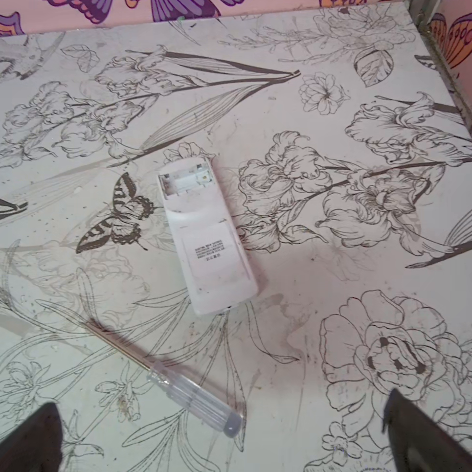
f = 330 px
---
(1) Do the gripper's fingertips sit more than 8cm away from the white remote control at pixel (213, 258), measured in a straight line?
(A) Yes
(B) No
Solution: (A)
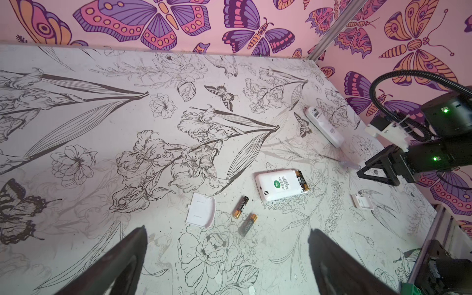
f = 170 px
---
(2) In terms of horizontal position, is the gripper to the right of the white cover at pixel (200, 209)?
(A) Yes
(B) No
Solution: (A)
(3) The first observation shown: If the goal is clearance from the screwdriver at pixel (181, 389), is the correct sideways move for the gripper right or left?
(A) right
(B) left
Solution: (A)
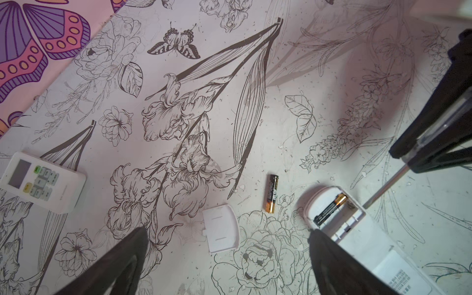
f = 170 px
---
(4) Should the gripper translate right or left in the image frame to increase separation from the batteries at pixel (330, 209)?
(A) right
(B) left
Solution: (B)
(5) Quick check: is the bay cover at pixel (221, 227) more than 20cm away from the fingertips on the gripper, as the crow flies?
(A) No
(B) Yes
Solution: (A)
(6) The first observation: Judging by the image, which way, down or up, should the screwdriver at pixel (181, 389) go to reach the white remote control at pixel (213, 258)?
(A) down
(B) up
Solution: (B)
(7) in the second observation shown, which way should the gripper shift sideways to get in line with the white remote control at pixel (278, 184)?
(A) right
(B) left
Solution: (A)
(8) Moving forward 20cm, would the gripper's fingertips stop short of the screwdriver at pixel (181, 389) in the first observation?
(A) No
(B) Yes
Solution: (A)
